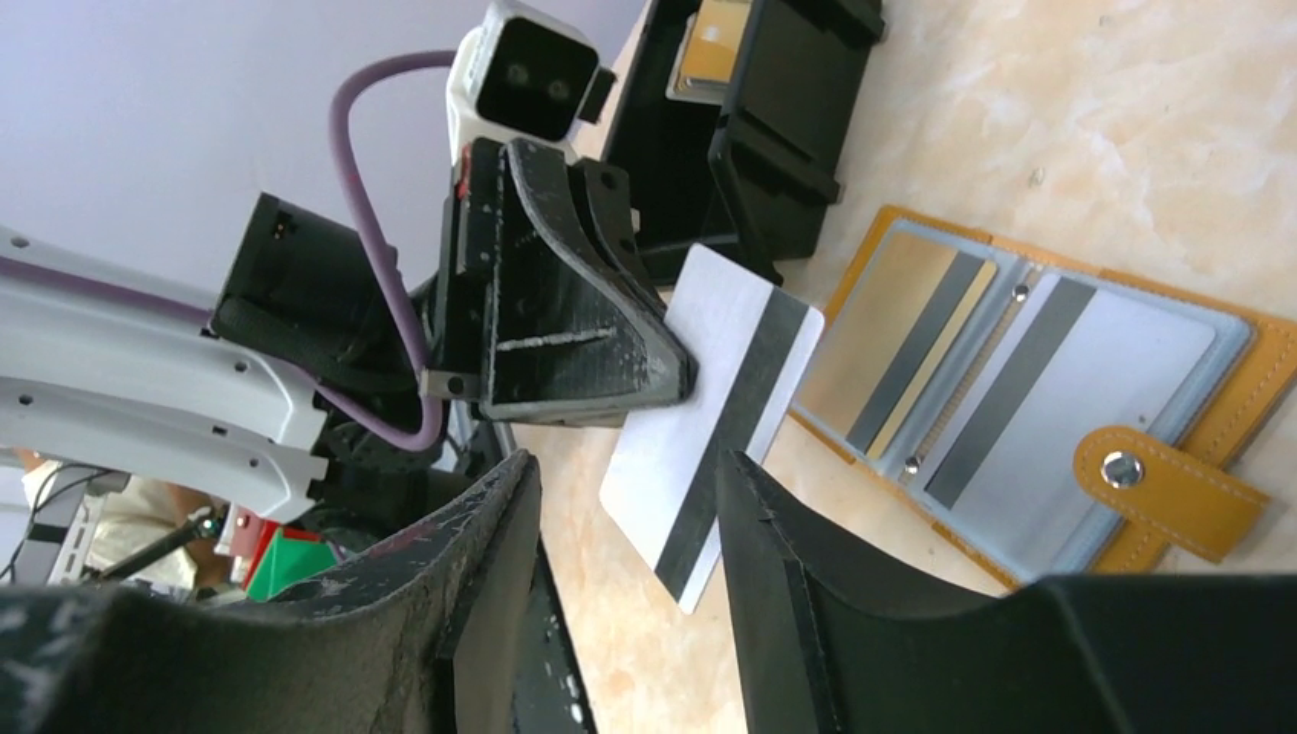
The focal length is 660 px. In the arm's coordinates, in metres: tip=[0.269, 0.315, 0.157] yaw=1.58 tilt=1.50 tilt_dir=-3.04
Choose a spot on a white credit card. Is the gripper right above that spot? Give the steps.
White credit card: pixel (705, 390)
Spot straight below the gripper: (944, 569)
Gap right in the image ≈ 0.002 m
Gap up in the image ≈ 0.027 m
Image right, in the arm's axes = (cos(yaw), sin(yaw)) = (cos(1.58), sin(1.58)) = (-0.009, 1.000)
Image up, in the arm's axes = (-sin(yaw), cos(yaw)) = (-1.000, -0.009)
Move = gap right × image right + gap up × image up = 0.002 × (-0.009, 1.000) + 0.027 × (-1.000, -0.009) = (-0.027, 0.002) m
Target = tip + move = (0.269, 0.315) + (-0.027, 0.002) = (0.242, 0.317) m
Distance to move = √((-0.027)² + 0.002²) = 0.027 m
Lined up (within 0.02 m)? 0.027 ≥ 0.02, so no
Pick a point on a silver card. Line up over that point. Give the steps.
Silver card: pixel (1094, 390)
Spot straight below the gripper: (944, 569)
Gap right in the image ≈ 0.061 m
Gap up in the image ≈ 0.039 m
Image right, in the arm's axes = (cos(yaw), sin(yaw)) = (cos(1.58), sin(1.58)) = (-0.009, 1.000)
Image up, in the arm's axes = (-sin(yaw), cos(yaw)) = (-1.000, -0.009)
Move = gap right × image right + gap up × image up = 0.061 × (-0.009, 1.000) + 0.039 × (-1.000, -0.009) = (-0.040, 0.061) m
Target = tip + move = (0.269, 0.315) + (-0.040, 0.061) = (0.229, 0.376) m
Distance to move = √((-0.040)² + 0.061²) = 0.073 m
Lined up before moving (within 0.02 m)? 0.073 ≥ 0.02, so no
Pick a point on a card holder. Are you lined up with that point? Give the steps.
Card holder: pixel (1178, 497)
Spot straight below the gripper: (944, 569)
Gap right in the image ≈ 0.071 m
Gap up in the image ≈ -0.001 m
Image right, in the arm's axes = (cos(yaw), sin(yaw)) = (cos(1.58), sin(1.58)) = (-0.009, 1.000)
Image up, in the arm's axes = (-sin(yaw), cos(yaw)) = (-1.000, -0.009)
Move = gap right × image right + gap up × image up = 0.071 × (-0.009, 1.000) + (-0.001) × (-1.000, -0.009) = (0.000, 0.071) m
Target = tip + move = (0.269, 0.315) + (0.000, 0.071) = (0.269, 0.386) m
Distance to move = √(0.000² + 0.071²) = 0.071 m
Lined up (within 0.02 m)? 0.071 ≥ 0.02, so no
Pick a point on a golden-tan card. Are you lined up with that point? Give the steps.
Golden-tan card: pixel (887, 321)
Spot straight below the gripper: (944, 569)
Gap right in the image ≈ 0.003 m
Gap up in the image ≈ 0.101 m
Image right, in the arm's axes = (cos(yaw), sin(yaw)) = (cos(1.58), sin(1.58)) = (-0.009, 1.000)
Image up, in the arm's axes = (-sin(yaw), cos(yaw)) = (-1.000, -0.009)
Move = gap right × image right + gap up × image up = 0.003 × (-0.009, 1.000) + 0.101 × (-1.000, -0.009) = (-0.101, 0.002) m
Target = tip + move = (0.269, 0.315) + (-0.101, 0.002) = (0.168, 0.317) m
Distance to move = √((-0.101)² + 0.002²) = 0.101 m
Lined up (within 0.02 m)? 0.101 ≥ 0.02, so no
